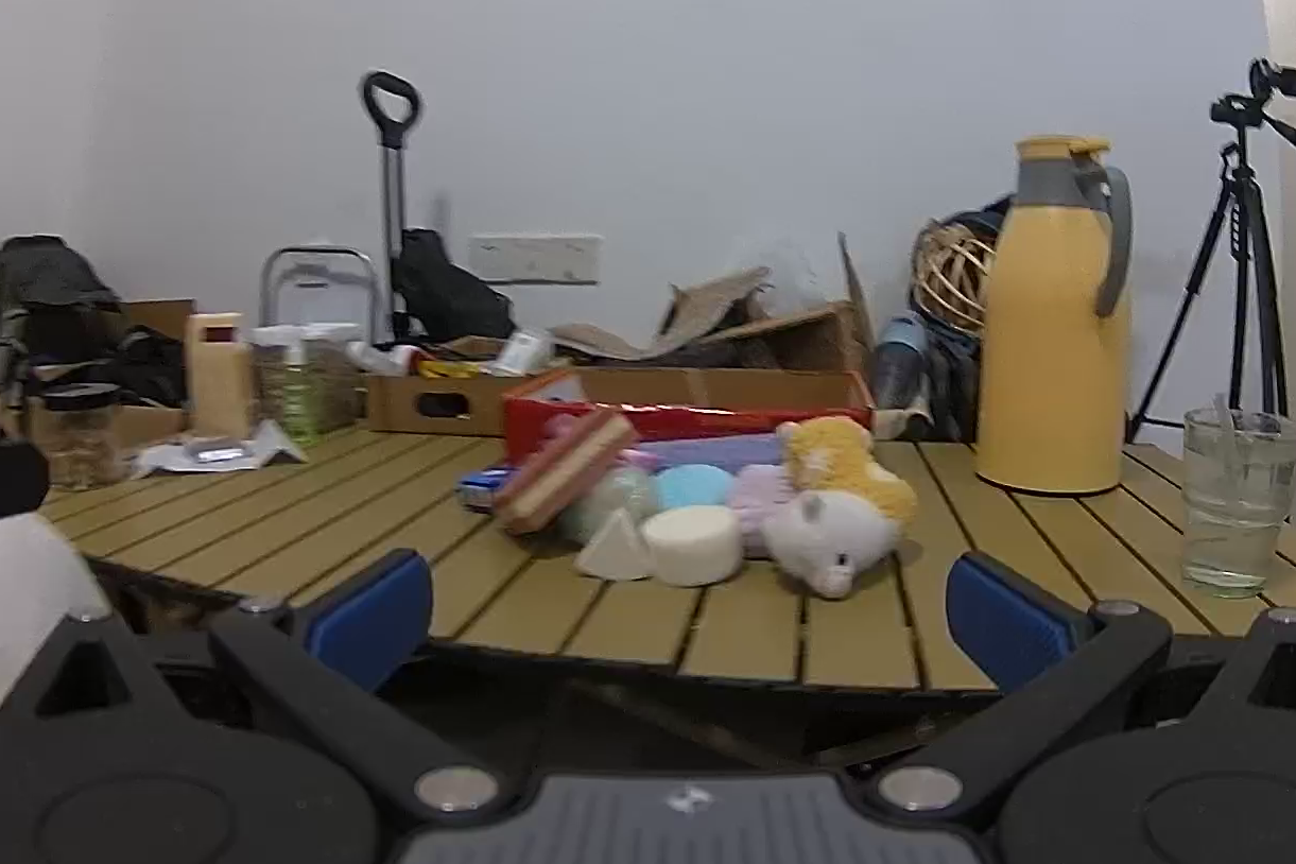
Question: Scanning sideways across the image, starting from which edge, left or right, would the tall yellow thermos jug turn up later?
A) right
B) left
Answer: B) left

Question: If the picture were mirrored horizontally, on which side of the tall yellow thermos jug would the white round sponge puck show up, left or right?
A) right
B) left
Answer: A) right

